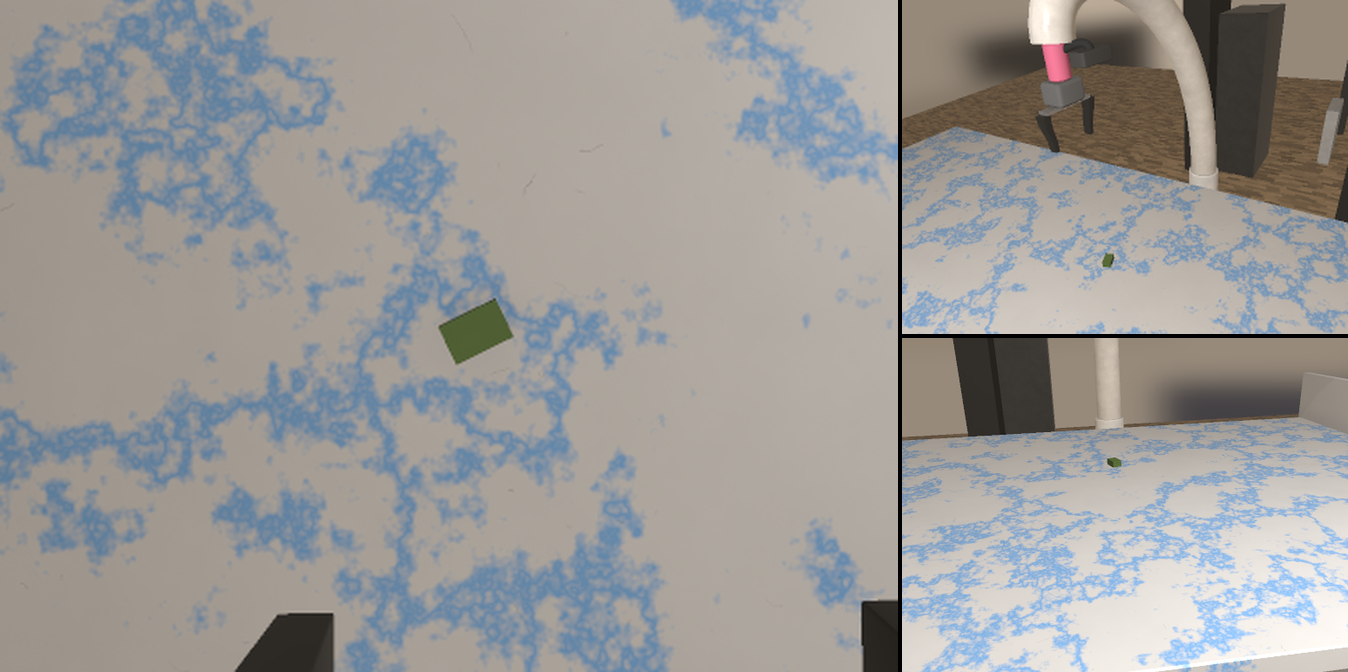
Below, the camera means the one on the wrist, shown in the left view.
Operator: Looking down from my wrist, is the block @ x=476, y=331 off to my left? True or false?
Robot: True
